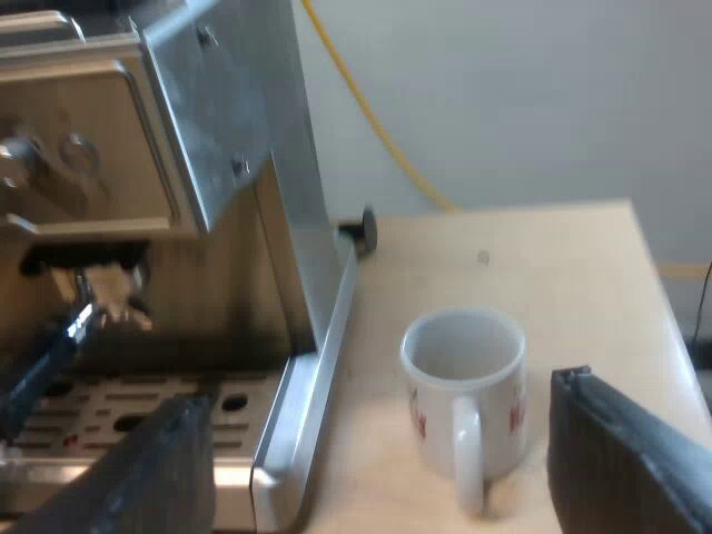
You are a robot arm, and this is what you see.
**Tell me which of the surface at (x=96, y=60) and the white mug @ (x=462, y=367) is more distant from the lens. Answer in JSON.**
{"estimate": "white mug @ (x=462, y=367)"}

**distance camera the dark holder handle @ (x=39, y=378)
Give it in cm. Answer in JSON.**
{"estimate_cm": 38.0}

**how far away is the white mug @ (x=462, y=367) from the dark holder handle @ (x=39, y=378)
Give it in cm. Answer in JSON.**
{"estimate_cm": 28.0}

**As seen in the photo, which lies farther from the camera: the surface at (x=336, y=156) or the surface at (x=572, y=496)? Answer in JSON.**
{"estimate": "surface at (x=336, y=156)"}

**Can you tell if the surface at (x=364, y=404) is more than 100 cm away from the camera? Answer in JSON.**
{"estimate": false}

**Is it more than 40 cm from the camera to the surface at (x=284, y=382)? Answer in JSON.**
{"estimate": true}

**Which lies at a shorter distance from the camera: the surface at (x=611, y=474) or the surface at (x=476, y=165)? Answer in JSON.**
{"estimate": "surface at (x=611, y=474)"}

